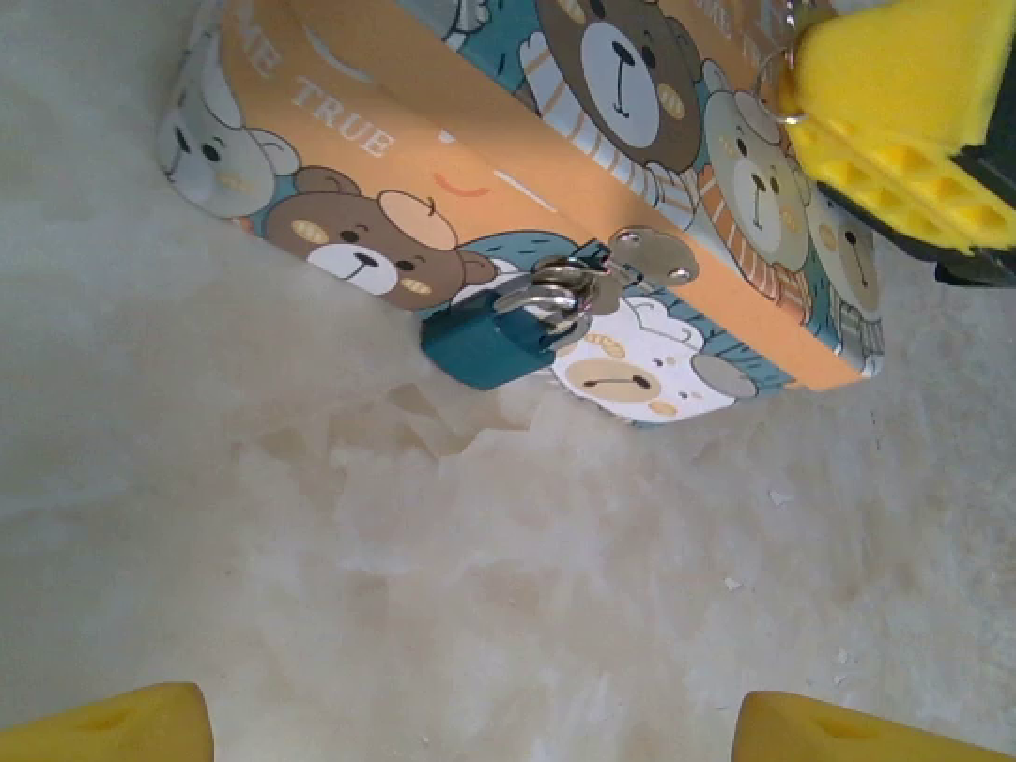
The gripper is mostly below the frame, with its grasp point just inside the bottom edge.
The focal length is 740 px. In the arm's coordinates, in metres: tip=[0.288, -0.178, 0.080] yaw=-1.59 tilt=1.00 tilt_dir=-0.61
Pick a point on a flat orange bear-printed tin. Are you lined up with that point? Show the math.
Flat orange bear-printed tin: pixel (498, 141)
Spot straight below the gripper: (244, 714)
Offset right in the picture ~ 0.006 m
Offset up in the picture ~ 0.095 m
Picture right, in the arm's axes = (cos(yaw), sin(yaw)) = (cos(-1.59), sin(-1.59)) = (-0.019, -1.000)
Picture up, in the arm's axes = (-sin(yaw), cos(yaw)) = (1.000, -0.019)
Move = offset right * picture right + offset up * picture up = 0.006 * (-0.019, -1.000) + 0.095 * (1.000, -0.019) = (0.095, -0.008) m
Goal = tip + move = (0.288, -0.178) + (0.095, -0.008) = (0.383, -0.186) m
Length of the move = sqrt(0.095**2 + (-0.008)**2) = 0.095 m
Lined up (within 0.02 m)? 0.095 >= 0.02, so no
